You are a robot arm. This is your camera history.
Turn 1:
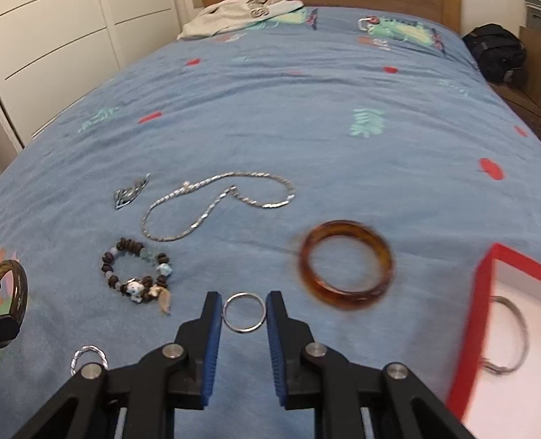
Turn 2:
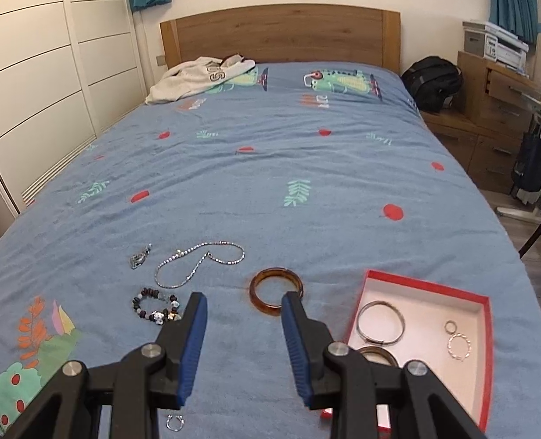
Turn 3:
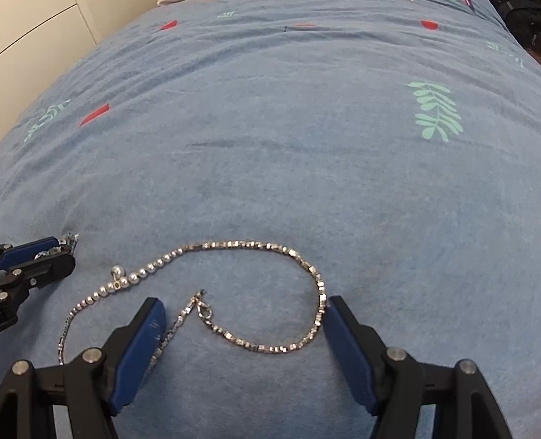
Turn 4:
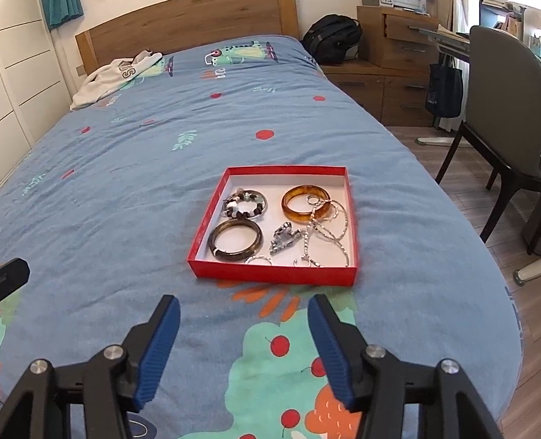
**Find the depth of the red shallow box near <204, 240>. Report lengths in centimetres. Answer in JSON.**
{"result_cm": 36.2}

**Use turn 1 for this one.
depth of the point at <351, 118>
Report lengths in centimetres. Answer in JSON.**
{"result_cm": 36.2}

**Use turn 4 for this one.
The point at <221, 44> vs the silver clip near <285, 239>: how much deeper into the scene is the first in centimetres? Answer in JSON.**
{"result_cm": 92.8}

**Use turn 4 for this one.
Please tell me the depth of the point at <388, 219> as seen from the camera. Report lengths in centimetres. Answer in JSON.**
{"result_cm": 37.9}

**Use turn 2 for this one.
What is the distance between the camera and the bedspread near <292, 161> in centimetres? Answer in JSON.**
{"result_cm": 65.5}

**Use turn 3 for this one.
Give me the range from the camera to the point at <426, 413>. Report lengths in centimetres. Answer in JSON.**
{"result_cm": 7.7}

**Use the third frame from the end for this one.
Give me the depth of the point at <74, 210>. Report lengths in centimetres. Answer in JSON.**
{"result_cm": 55.3}

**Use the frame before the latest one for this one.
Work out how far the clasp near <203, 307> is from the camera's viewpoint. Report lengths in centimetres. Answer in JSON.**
{"result_cm": 11.5}

